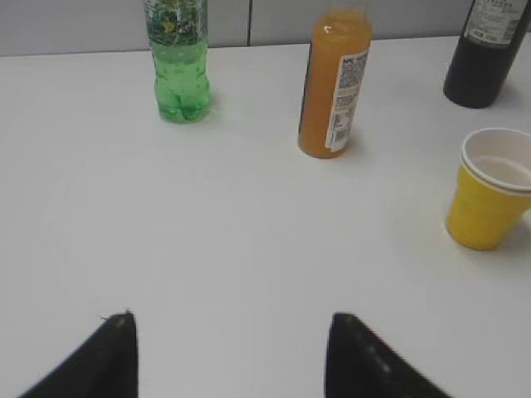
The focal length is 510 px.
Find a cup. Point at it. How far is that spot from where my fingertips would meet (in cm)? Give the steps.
Where the fingertips would meet: at (231, 353), depth ≈ 12.0 cm
Cup: at (506, 172), depth ≈ 41.2 cm
Ahead = object depth - fingertip depth = 41.2 - 12.0 = 29.2 cm
Right of the fingertips ≈ 22.3 cm
Down from the fingertips ≈ -6.6 cm
Straight-line distance = sqrt(ahead^2 + right^2 + down^2) = sqrt(29.2^2 + 22.3^2 + (-6.6)^2) = 37.3 cm
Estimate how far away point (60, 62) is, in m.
0.626
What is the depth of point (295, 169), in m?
0.508
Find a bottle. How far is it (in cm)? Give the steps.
Location: (506, 2)
Edge pixels: (464, 25), (517, 48)
Size in the image = sqrt((517 - 464)^2 + (48 - 25)^2) = 58 px
Real size ≈ 5.7 cm
Depth = focal length * real size / size in the image = 510 * 5.7 / 58 = 50.1 cm
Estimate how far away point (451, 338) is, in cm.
37.7
